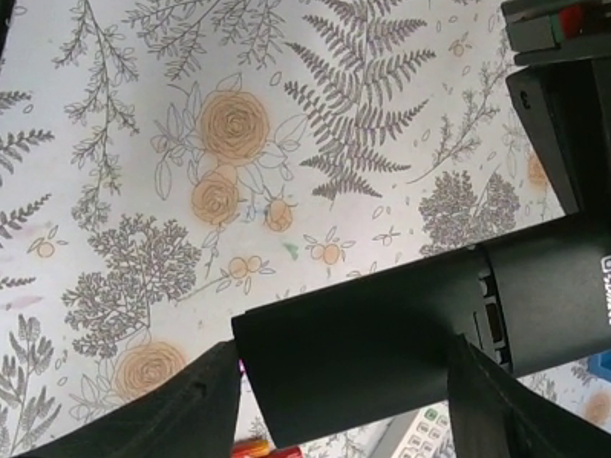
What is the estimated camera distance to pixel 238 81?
336 millimetres

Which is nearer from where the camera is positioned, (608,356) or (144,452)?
(144,452)

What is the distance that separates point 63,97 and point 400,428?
29.6cm

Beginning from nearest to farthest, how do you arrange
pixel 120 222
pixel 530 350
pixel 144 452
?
pixel 144 452 < pixel 530 350 < pixel 120 222

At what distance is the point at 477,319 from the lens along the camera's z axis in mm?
143

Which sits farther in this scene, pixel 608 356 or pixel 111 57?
pixel 608 356

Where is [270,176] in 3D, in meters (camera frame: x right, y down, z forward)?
(-0.020, -0.030, 0.353)

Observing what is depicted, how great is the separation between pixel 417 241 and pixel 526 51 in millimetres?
261

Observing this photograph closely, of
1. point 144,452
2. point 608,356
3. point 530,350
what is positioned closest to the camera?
point 144,452

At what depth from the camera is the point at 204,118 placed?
0.33 m

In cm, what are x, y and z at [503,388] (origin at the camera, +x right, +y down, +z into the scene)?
(3.5, 2.8, 10.3)

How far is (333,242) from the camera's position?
1.241 feet

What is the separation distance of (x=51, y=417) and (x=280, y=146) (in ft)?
0.64

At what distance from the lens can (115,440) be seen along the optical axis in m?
0.09

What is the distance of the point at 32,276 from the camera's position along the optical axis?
30.9cm

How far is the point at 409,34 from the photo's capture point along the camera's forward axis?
1.229 ft

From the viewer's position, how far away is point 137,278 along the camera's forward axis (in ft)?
1.09

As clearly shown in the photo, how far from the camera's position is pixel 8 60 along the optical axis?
289mm

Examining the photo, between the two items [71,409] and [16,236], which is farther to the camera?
[71,409]

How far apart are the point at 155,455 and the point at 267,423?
0.06 m

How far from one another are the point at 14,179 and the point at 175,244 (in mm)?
84

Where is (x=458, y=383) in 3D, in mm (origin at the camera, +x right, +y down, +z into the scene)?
(34, 34, 129)

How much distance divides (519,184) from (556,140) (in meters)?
0.30
